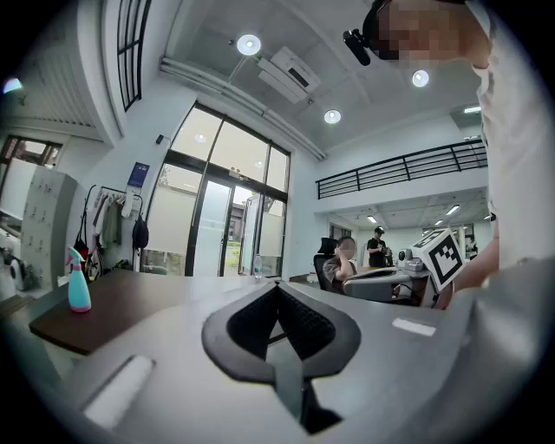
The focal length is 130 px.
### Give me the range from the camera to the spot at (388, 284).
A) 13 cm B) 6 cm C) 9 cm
A) 13 cm

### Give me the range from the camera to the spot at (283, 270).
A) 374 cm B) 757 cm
A) 374 cm

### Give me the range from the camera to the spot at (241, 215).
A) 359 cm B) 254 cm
A) 359 cm

